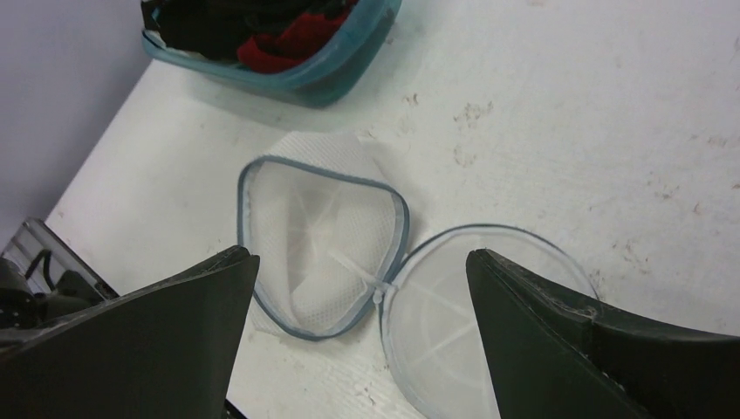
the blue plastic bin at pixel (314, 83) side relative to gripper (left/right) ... left
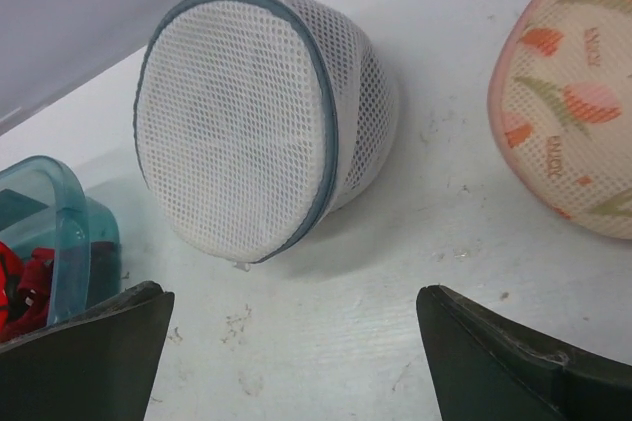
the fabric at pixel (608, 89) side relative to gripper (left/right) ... right
